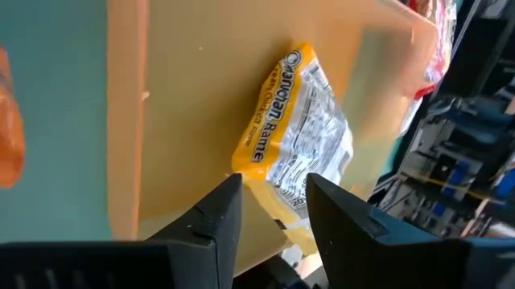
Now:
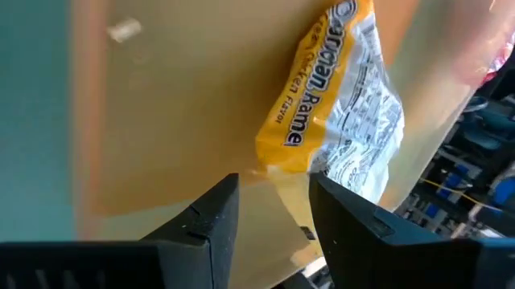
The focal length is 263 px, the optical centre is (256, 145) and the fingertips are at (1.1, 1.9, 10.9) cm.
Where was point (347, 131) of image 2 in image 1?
[297, 148]
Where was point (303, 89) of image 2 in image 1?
[264, 120]
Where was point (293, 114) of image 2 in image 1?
[257, 139]
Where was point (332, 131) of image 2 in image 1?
[285, 149]
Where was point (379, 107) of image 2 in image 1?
[322, 128]
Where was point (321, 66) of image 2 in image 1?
[277, 102]
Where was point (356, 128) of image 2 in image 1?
[305, 145]
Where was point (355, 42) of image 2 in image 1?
[302, 82]
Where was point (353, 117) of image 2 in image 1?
[302, 137]
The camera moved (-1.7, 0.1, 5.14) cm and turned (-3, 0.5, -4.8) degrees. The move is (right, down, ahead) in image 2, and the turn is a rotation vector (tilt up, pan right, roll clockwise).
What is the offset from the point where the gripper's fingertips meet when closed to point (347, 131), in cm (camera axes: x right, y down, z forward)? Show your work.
Match in image 1: (297, 148)
Lens distortion: small
Without the rotation = (297, 148) rotated by (3, -0.5, 4.8) degrees = (295, 138)
Parallax in x = 295 - 347 = -52 px
Pixels from centre = 295 - 256 = 39 px
Depth = (focal length · move right - pixels from centre · move ahead) / parallax = (263 · (-1.7) - 39 · 5.14) / (-52) = (-447.1 - 200.46) / (-52) = -647.56 / (-52) = 12.5 cm
Right of the camera = (x - centre x) · depth / focal length = (347 - 256) · 12.5 / 263 = 4.3 cm
Down from the camera = (y - centre y) · depth / focal length = (131 - 145) · 12.5 / 263 = -0.7 cm
Offset = (right, down, depth) - fingertips = (4.3, -0.7, 12.5) - (1.1, 1.9, 10.9) = (3.2, -2.6, 1.6) cm
Between the fingers? no
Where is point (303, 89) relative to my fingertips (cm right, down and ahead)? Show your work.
Match in image 1: (264, 120)
Lens distortion: small
Without the rotation = (264, 120) rotated by (3, -0.5, 4.8) degrees = (264, 107)
Parallax in x = 264 - 303 = -39 px
Pixels from centre = 264 - 256 = 8 px
Depth = (focal length · move right - pixels from centre · move ahead) / parallax = (263 · (-1.7) - 8 · 5.14) / (-39) = (-447.1 - 41.12) / (-39) = -488.22 / (-39) = 12.5 cm
Right of the camera = (x - centre x) · depth / focal length = (303 - 256) · 12.5 / 263 = 2.2 cm
Down from the camera = (y - centre y) · depth / focal length = (89 - 145) · 12.5 / 263 = -2.7 cm
Offset = (right, down, depth) - fingertips = (2.2, -2.7, 12.5) - (1.1, 1.9, 10.9) = (1.1, -4.6, 1.6) cm
Between the fingers? no
